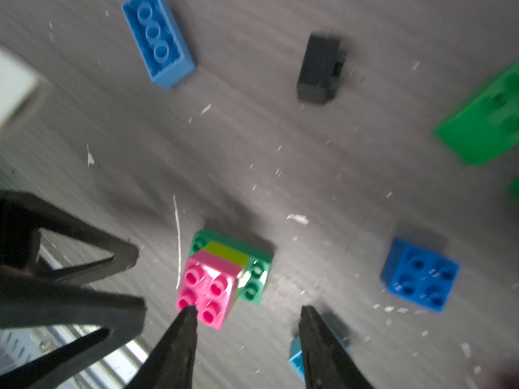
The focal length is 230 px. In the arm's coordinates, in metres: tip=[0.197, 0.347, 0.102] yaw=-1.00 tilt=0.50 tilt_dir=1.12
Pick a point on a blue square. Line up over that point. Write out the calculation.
Blue square: at (418, 275)
Where the gripper would land: (286, 248)
Offset right in the image: about 0.084 m
Offset up in the image: about -0.002 m
Image right, in the arm's axes = (cos(yaw), sin(yaw)) = (cos(-1.00), sin(-1.00)) = (0.540, -0.841)
Image up, in the arm's axes = (-sin(yaw), cos(yaw)) = (0.841, 0.540)
Move = offset right * image right + offset up * image up = 0.084 * (0.540, -0.841) + (-0.002) * (0.841, 0.540) = (0.044, -0.072) m
Target = tip + move = (0.197, 0.347) + (0.044, -0.072) = (0.241, 0.275) m
Length of the move = sqrt(0.044^2 + (-0.072)^2) = 0.084 m
Already lined up (within 0.02 m)? 0.084 >= 0.02, so no
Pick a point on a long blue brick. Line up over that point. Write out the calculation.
Long blue brick: at (156, 34)
Where the gripper would land: (286, 248)
Offset right in the image: about -0.101 m
Offset up in the image: about 0.157 m
Image right, in the arm's axes = (cos(yaw), sin(yaw)) = (cos(-1.00), sin(-1.00)) = (0.540, -0.841)
Image up, in the arm's axes = (-sin(yaw), cos(yaw)) = (0.841, 0.540)
Move = offset right * image right + offset up * image up = -0.101 * (0.540, -0.841) + 0.157 * (0.841, 0.540) = (0.077, 0.170) m
Target = tip + move = (0.197, 0.347) + (0.077, 0.170) = (0.274, 0.517) m
Length of the move = sqrt(0.077^2 + 0.170^2) = 0.187 m
Already lined up (within 0.02 m)? 0.187 >= 0.02, so no
